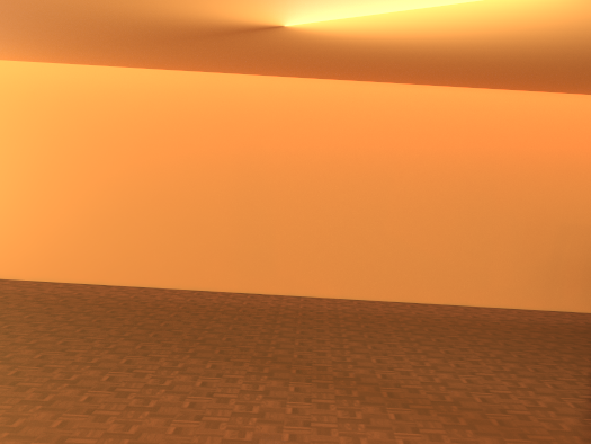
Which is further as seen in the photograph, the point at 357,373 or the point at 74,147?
the point at 74,147

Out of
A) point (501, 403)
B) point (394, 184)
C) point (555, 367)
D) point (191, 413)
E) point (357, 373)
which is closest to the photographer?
point (191, 413)

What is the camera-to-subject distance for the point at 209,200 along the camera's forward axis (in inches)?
318

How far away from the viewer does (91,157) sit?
808 centimetres

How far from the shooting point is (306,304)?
24.8 feet

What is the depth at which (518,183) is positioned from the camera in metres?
8.01

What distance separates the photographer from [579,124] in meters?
7.98

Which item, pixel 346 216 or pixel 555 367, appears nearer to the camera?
pixel 555 367

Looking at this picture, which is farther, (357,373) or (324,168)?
(324,168)

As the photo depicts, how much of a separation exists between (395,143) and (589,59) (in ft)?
8.46

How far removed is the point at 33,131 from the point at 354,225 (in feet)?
8.82

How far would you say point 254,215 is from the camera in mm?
8063

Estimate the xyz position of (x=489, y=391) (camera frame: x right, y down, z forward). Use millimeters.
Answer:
(910, 796, 4666)

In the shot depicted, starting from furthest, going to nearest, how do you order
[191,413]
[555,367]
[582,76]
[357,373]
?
[582,76]
[555,367]
[357,373]
[191,413]

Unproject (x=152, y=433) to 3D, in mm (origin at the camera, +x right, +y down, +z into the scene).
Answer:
(-514, 759, 3600)

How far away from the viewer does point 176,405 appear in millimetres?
4057

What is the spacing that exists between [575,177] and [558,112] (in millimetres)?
543

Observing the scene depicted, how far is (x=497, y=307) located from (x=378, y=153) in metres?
1.57

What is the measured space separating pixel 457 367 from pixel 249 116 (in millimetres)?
3449

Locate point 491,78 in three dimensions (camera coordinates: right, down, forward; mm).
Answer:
(1351, -989, 6857)

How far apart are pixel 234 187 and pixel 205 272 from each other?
72 centimetres

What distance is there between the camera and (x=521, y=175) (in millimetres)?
8005

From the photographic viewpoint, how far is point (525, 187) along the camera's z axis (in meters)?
8.01
